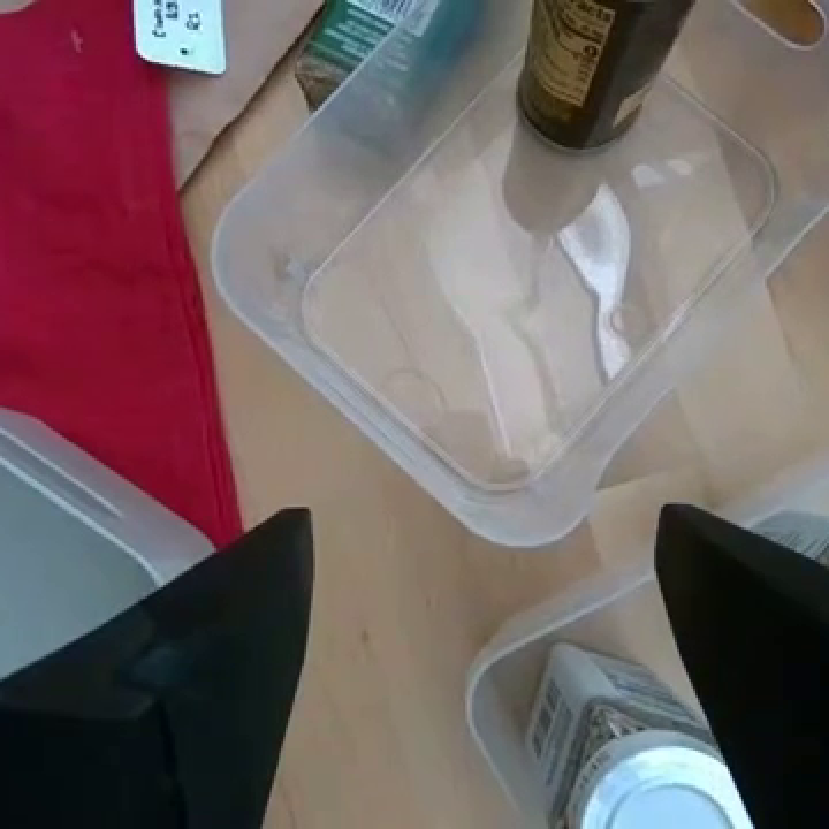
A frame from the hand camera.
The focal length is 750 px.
Is the dark jar at column 599, row 58 within a radius of 10 cm around the gripper fingertips? Yes or no? No.
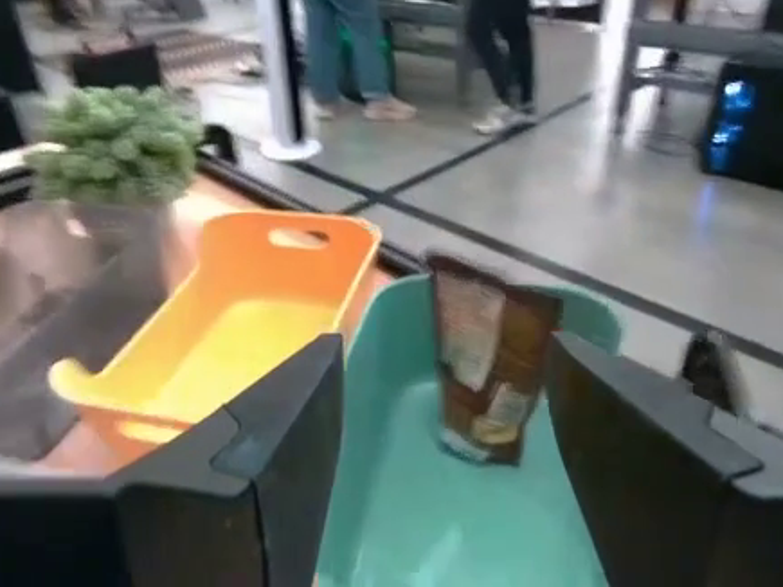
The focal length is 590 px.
Is the brown packet at column 490, row 362 within a radius of 40 cm around the gripper fingertips? Yes or no? Yes.
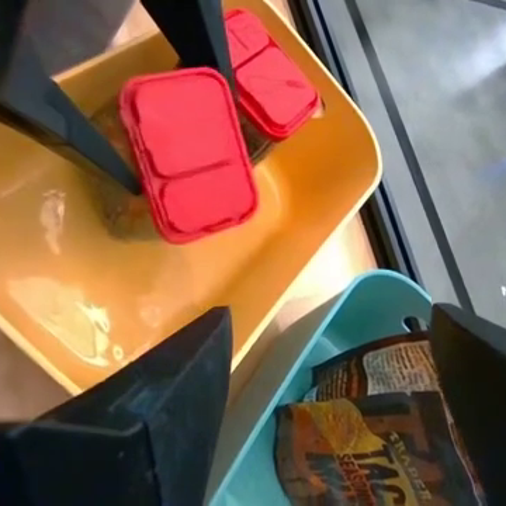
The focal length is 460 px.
Is the smooth yellow plastic tray at column 300, row 211 within a radius of 8 cm around the gripper fingertips? Yes or no? No.
